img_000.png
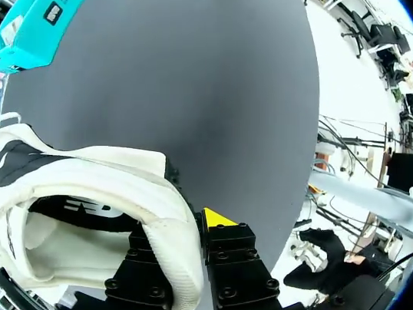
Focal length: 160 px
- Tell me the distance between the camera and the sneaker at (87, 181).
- Seen from the camera, the sneaker at (87, 181) lies at a depth of 2.5 inches.
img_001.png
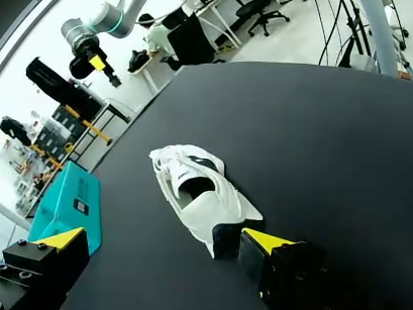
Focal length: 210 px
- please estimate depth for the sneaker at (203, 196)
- The sneaker at (203, 196) is at a depth of 9.2 inches.
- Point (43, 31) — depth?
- The z-distance from the camera to point (43, 31) is 80.9 inches.
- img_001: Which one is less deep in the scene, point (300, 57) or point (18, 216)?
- Comparing how far point (300, 57) and point (18, 216) are from the camera, the nearer is point (300, 57).
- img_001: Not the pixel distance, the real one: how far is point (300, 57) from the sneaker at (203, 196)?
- distance from point (300, 57) to the sneaker at (203, 196) is roughly 83.2 inches
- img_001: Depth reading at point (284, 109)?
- Point (284, 109) is at a depth of 16.0 inches.
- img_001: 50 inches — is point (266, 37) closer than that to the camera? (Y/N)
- N
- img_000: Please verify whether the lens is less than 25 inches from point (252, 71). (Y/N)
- Y
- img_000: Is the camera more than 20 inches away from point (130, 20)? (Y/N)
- N
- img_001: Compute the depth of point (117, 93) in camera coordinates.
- By my estimate, point (117, 93) is 114.0 inches from the camera.
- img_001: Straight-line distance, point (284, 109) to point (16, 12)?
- The straight-line distance between point (284, 109) and point (16, 12) is 134.4 inches.
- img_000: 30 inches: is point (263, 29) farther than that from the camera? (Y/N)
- N
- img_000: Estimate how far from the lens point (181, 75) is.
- The scene depth at point (181, 75) is 10.8 inches.
